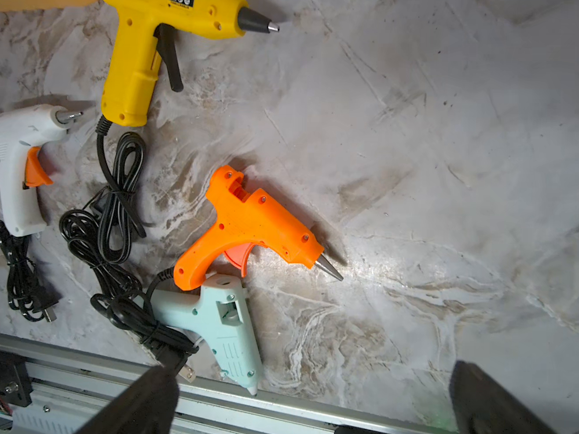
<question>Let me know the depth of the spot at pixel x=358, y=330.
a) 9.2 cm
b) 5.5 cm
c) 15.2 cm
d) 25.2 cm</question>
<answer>d</answer>
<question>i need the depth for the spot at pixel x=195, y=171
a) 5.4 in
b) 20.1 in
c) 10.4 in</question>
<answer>c</answer>
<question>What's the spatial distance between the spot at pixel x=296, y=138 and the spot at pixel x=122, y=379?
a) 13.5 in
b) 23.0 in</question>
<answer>a</answer>
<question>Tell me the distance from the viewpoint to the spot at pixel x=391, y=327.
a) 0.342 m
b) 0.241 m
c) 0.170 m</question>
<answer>b</answer>
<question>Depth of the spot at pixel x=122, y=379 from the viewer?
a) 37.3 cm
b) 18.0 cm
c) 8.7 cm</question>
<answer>a</answer>
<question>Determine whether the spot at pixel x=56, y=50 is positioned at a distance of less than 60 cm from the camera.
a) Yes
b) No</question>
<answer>a</answer>
